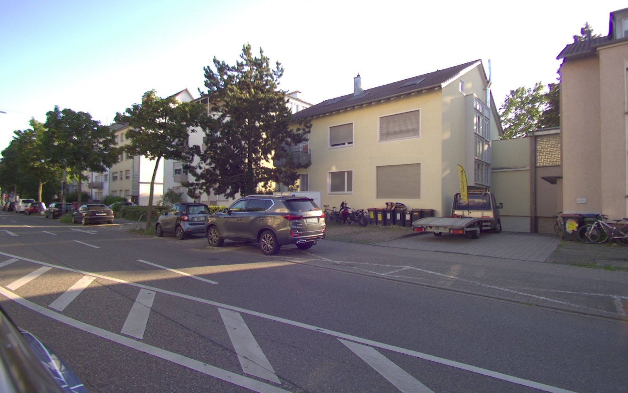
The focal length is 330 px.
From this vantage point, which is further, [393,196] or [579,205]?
[393,196]

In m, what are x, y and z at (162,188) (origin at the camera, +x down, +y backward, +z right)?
(-0.97, -45.80, -20.62)

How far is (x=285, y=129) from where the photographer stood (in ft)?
65.6

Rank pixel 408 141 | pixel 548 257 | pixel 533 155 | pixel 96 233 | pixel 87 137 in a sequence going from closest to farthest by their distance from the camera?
pixel 548 257, pixel 96 233, pixel 408 141, pixel 533 155, pixel 87 137

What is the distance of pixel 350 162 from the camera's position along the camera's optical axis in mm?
21732

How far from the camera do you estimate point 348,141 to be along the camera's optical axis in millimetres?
22047

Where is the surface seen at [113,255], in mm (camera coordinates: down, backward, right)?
(1632, -9133, -5476)

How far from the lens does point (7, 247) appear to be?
10.2 meters

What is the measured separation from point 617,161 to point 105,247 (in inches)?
744

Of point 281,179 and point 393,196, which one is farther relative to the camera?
point 281,179

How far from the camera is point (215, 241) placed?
1178cm

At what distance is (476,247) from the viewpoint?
11243 millimetres

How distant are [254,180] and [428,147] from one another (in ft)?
33.9

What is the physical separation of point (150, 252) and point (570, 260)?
1195 cm

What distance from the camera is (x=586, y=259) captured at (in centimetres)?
889

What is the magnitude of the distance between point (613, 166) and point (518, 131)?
4053cm

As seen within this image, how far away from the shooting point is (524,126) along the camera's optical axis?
4973 centimetres

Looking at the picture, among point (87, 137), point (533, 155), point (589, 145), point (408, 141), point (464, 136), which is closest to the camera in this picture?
point (589, 145)

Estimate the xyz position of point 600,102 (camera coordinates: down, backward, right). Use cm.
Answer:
(-375, -1355, 1209)

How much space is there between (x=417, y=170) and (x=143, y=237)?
1481 cm

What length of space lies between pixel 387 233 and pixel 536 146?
1654 cm

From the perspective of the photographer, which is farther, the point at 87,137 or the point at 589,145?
the point at 87,137

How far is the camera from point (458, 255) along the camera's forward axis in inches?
382
